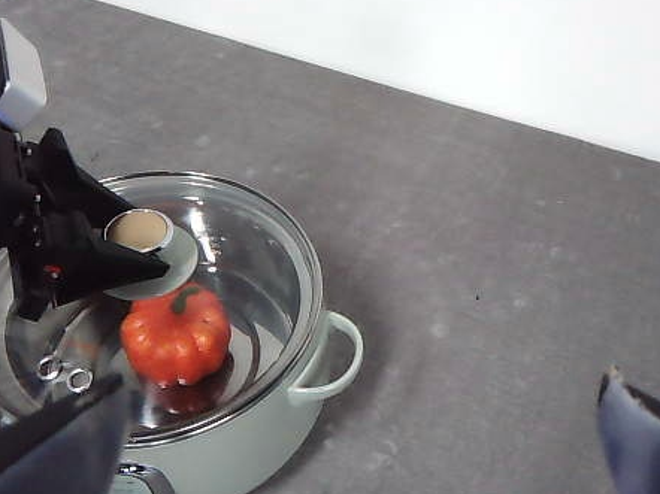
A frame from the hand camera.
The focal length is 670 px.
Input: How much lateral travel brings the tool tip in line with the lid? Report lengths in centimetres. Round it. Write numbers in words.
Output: Nine centimetres left
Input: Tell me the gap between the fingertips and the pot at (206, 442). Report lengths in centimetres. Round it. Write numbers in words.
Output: Thirty-two centimetres
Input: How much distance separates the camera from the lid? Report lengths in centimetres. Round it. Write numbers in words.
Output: Fifty-seven centimetres
